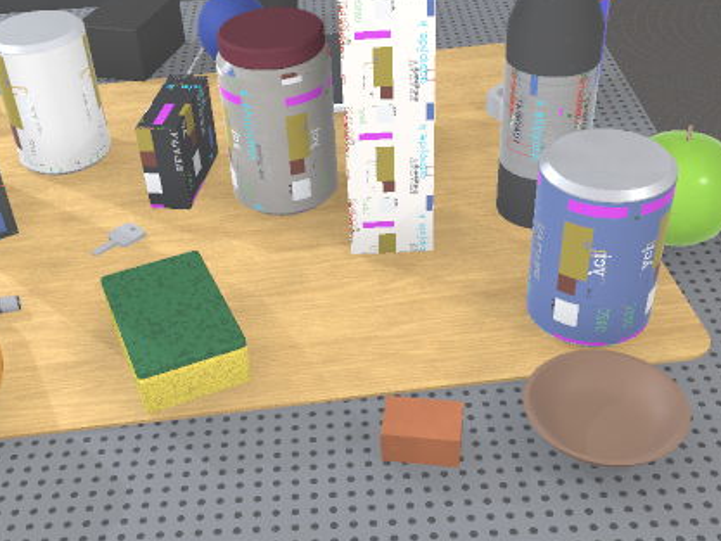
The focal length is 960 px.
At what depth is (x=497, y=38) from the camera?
3.056 ft

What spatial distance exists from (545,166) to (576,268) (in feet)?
0.20

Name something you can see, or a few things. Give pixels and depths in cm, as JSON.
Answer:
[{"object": "jar", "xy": [277, 109], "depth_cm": 64.2}, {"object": "key", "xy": [121, 237], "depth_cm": 68.0}, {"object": "box", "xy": [133, 33], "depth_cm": 85.7}]

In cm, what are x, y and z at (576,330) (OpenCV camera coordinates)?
(12.6, 3.5, 56.6)

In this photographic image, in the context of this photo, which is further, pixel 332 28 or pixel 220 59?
pixel 332 28

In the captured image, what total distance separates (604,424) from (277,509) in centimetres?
18.2

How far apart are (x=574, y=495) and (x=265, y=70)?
12.99 inches

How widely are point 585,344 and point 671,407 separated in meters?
0.07

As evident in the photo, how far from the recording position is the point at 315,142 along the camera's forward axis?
0.67 m

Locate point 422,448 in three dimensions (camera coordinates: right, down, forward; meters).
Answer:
(0.033, 0.094, 0.503)

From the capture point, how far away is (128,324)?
21.89 inches

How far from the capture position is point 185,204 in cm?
70.8

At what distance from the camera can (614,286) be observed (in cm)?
54.3

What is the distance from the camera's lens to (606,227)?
0.52 metres

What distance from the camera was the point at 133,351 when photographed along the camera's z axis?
0.54 m

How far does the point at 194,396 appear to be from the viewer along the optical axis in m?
0.55

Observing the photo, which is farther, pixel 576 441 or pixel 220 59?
pixel 220 59
